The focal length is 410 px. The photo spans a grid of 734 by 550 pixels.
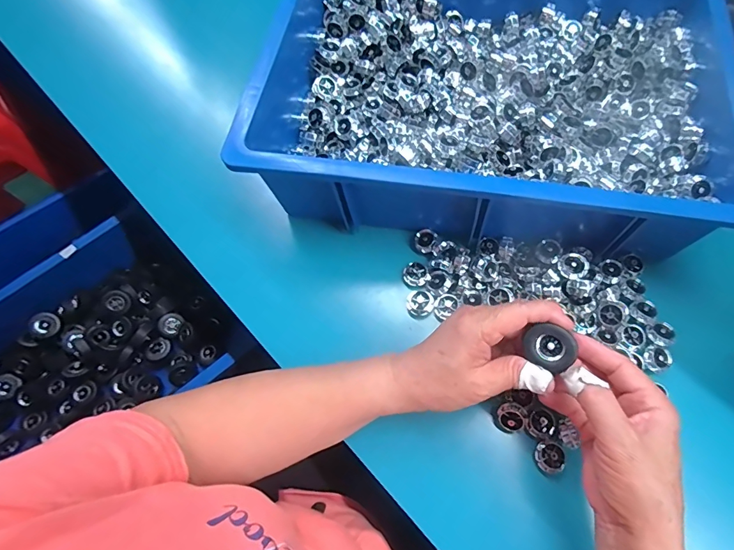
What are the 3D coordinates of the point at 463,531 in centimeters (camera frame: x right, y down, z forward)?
(8.2, 21.4, 33.4)

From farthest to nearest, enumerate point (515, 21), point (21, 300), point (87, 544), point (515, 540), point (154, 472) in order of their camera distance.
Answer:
point (21, 300), point (515, 21), point (515, 540), point (154, 472), point (87, 544)

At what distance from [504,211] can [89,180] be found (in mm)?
1117

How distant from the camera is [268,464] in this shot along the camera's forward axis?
342 mm

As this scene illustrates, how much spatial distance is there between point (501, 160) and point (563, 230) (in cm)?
9.3

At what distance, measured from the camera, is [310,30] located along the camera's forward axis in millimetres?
491

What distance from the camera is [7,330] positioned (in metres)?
0.70

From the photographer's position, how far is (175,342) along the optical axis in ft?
2.20

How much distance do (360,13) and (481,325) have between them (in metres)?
0.40

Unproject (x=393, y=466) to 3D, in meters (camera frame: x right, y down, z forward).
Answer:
(0.025, 0.167, 0.357)

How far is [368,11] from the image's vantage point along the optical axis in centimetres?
48.0

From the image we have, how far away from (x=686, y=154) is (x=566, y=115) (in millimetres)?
121

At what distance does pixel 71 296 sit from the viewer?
71.6cm

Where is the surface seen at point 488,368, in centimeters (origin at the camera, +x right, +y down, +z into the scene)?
(9.0, 6.8, 29.1)

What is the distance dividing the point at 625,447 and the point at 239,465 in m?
0.28

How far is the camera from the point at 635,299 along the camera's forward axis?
36.3cm

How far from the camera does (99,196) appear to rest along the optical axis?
117.2 centimetres

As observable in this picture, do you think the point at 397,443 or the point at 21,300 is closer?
the point at 397,443

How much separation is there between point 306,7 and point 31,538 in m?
0.53

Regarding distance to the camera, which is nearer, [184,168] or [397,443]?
[397,443]

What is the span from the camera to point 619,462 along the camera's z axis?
0.762 feet

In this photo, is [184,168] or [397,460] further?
[184,168]

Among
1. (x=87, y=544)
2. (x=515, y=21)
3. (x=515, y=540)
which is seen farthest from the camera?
(x=515, y=21)
